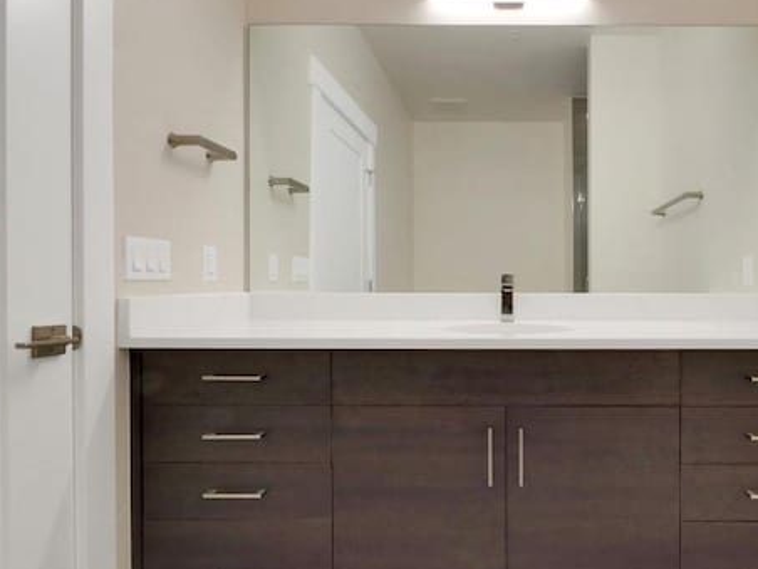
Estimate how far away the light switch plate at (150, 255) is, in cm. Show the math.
Opposite edges: (123, 258), (171, 258)
Actual span ≈ 11.5 cm
Span in pixels = 171 − 123 = 48 px
Focal length ≈ 830 px
Depth = focal length × actual span ÷ span in pixels = 830 × 11.5 ÷ 48 = 198.9 cm
